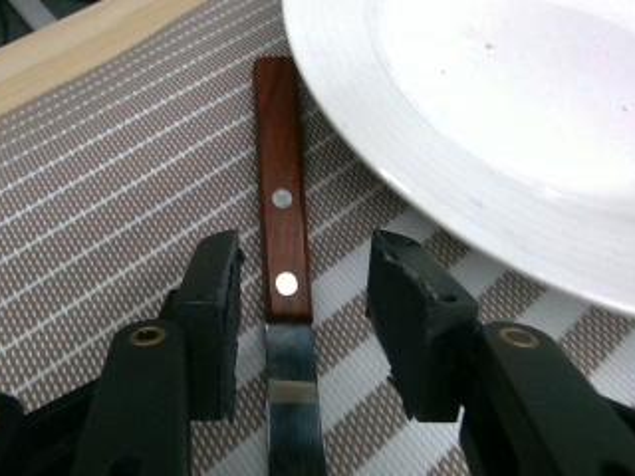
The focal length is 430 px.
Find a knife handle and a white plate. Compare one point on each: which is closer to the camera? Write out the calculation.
Knife handle: at (284, 235), depth: about 12.8 cm
White plate: at (505, 104), depth: about 14.9 cm
Depths: 12.8 < 14.9
Answer: knife handle
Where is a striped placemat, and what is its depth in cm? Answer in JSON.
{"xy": [40, 217], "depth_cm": 13.9}
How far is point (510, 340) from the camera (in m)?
0.067
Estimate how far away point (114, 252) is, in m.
0.134
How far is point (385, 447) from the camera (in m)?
0.110
